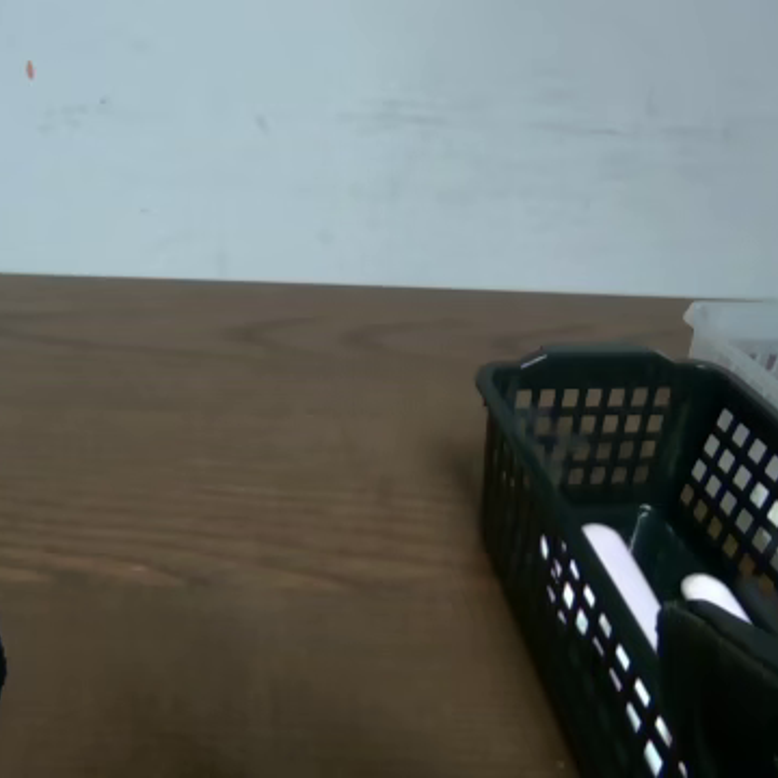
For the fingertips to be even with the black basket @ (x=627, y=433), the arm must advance 9.5 in.
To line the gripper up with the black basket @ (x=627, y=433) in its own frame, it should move 6.2 in to the right and 4.1 in down.
